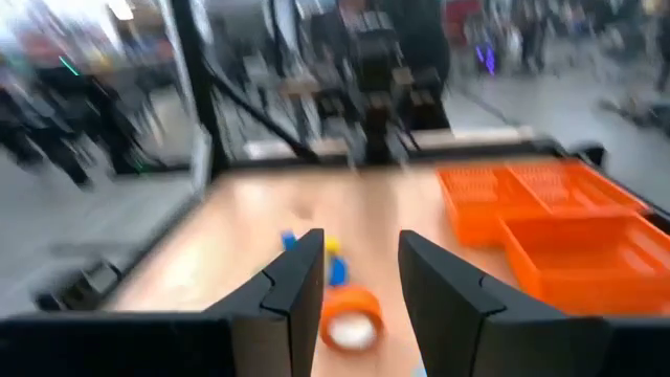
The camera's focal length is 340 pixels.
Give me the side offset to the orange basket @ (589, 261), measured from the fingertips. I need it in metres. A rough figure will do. right 0.29 m
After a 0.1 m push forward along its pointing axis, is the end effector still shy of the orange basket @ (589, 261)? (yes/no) yes
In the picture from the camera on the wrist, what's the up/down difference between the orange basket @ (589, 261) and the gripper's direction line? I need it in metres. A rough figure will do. down 0.17 m
